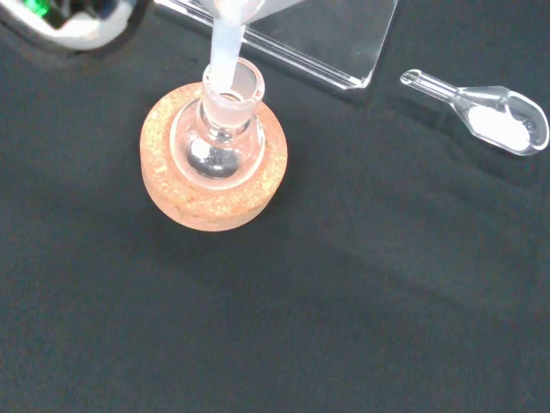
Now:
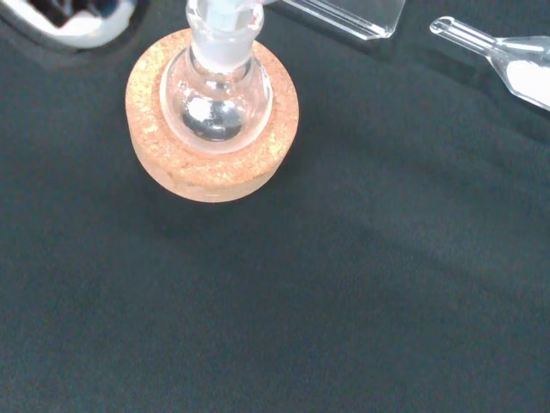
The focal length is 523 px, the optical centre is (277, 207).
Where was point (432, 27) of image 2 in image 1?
[403, 78]
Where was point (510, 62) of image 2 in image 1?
[470, 108]
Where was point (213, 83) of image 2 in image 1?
[216, 131]
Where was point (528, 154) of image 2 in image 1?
[488, 188]
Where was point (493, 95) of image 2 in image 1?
[457, 136]
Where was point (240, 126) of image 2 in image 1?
[237, 166]
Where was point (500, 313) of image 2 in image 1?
[464, 328]
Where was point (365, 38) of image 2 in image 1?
[344, 87]
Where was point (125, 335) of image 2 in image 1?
[137, 348]
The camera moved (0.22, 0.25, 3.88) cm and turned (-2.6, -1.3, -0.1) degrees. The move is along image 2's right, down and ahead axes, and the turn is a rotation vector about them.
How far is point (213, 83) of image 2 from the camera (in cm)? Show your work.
In image 1: (216, 131)
Lens distortion: small
Without the rotation = (216, 131) rotated by (2.6, 1.3, 0.1) degrees = (228, 107)
Parallax in y = 107 - 83 = 24 px
Pixels from centre = 107 - 207 = -100 px
Depth = (focal length · move down - pixels from centre · move ahead) / parallax = (523 · 0.25 - (-100) · 3.88) / 24 = (130.75 - (-388)) / 24 = 518.75 / 24 = 21.6 cm
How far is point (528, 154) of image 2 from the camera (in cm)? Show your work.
In image 1: (488, 188)
Lens distortion: small
Without the rotation = (488, 188) rotated by (2.6, 1.3, 0.1) degrees = (503, 164)
Parallax in x = 503 - 528 = -25 px
Pixels from centre = 503 - 277 = 226 px
Depth = (focal length · move right - pixels from centre · move ahead) / parallax = (523 · 0.22 - 226 · 3.88) / (-25) = (115.06 - 876.88) / (-25) = -761.82 / (-25) = 30.5 cm
